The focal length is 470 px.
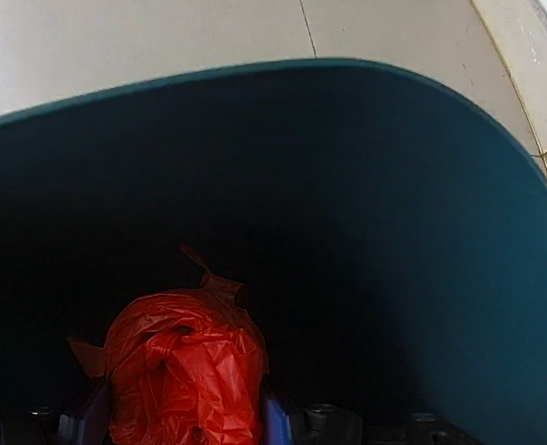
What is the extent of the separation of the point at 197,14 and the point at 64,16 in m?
0.152

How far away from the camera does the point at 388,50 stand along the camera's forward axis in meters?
0.495

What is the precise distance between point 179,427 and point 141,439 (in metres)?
0.013

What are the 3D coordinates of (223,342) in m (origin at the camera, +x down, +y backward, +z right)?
(0.034, -0.128, -0.014)

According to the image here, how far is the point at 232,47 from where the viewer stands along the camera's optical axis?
1.519ft

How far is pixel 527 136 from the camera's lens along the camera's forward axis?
0.474 m

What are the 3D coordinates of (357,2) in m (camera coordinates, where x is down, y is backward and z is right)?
(-0.270, -0.523, 0.112)

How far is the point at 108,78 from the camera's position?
42.8 centimetres

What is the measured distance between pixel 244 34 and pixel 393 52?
6.60 inches

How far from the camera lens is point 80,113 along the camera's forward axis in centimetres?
9.2

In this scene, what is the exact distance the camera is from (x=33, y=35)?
440mm

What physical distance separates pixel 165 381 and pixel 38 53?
0.436m

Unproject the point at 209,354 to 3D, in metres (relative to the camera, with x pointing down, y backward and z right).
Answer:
(0.037, -0.127, -0.018)

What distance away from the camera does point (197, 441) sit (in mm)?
125

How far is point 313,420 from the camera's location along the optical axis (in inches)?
3.92

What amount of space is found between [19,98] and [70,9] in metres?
0.139

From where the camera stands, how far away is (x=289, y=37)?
48.0cm

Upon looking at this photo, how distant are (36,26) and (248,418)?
0.501m
